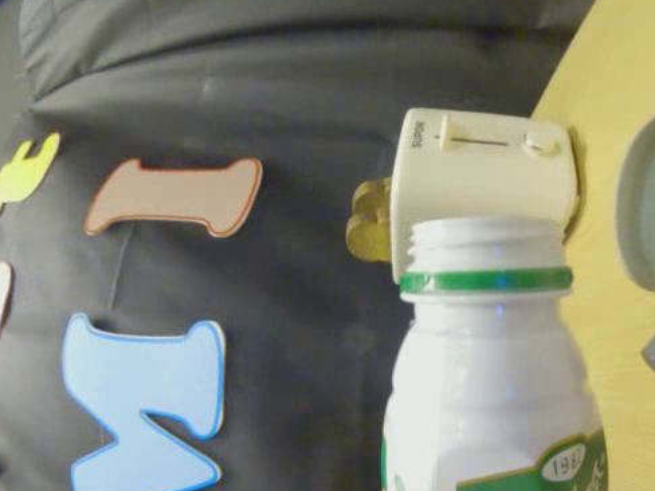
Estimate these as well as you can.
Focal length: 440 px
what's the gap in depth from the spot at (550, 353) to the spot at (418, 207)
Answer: My estimate is 27.8 cm.
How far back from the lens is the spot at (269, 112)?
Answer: I'd say 69.6 cm.
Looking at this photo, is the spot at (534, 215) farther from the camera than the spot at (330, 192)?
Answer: no
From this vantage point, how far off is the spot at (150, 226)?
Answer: The depth is 63.0 cm.
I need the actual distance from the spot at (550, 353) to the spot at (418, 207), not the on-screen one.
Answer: Just about 28.6 cm.
